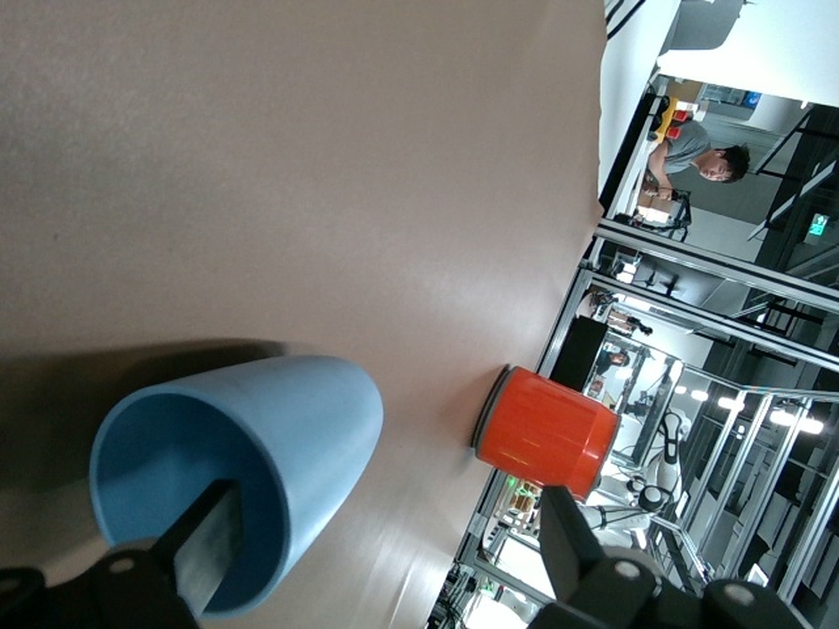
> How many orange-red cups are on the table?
Just one
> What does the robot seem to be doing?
It seems to be reaching to grasp a blue cup on the table.
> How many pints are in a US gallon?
There are eight pints in a US gallon.
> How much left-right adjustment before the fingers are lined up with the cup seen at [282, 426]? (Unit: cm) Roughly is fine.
4 cm left
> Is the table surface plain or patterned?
Plain, with a slight sheen
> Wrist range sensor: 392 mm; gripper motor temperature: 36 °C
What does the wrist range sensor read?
The wrist range sensor reads 392 mm.
